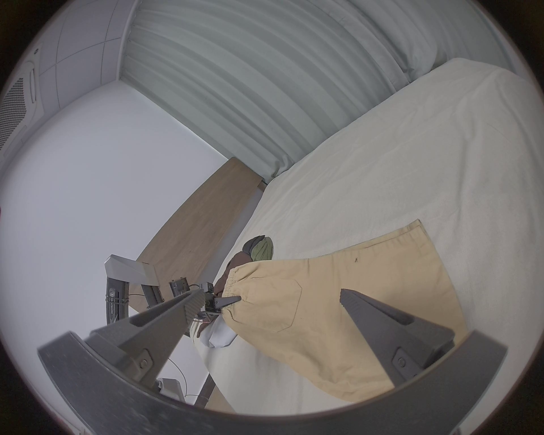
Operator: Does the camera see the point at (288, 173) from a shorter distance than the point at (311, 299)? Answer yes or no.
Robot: No
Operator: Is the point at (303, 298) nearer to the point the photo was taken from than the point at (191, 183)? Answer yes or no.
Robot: Yes
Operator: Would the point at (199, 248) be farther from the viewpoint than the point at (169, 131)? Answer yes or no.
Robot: No
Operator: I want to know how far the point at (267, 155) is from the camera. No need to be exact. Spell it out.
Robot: One hundred thirty centimetres
